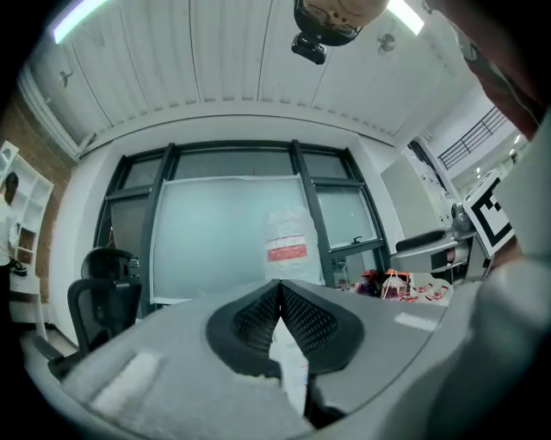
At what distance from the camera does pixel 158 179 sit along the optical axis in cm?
108.0

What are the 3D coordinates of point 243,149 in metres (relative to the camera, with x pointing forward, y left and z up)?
(1.620, 0.452, 0.907)

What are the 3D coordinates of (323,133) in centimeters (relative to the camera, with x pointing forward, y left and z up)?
(156.7, -64.9, 115.6)

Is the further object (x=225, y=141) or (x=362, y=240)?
(x=225, y=141)

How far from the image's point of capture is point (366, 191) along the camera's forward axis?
5.071 ft

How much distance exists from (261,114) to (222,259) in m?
1.614

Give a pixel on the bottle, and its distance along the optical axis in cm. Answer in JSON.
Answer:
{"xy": [287, 244], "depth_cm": 54.3}

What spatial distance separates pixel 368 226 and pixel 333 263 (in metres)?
0.718

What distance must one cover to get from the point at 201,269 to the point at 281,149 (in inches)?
68.20

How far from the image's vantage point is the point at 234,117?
123.2cm

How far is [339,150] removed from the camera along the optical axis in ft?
6.097

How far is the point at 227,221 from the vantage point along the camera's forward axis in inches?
46.25

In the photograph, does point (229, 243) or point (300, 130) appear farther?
point (300, 130)

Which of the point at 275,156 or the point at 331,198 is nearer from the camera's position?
the point at 331,198

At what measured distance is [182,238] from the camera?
103.1 cm

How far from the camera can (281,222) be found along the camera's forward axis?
1.864 feet

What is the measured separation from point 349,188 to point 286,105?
54.52 inches

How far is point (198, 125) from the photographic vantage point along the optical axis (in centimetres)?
120.0
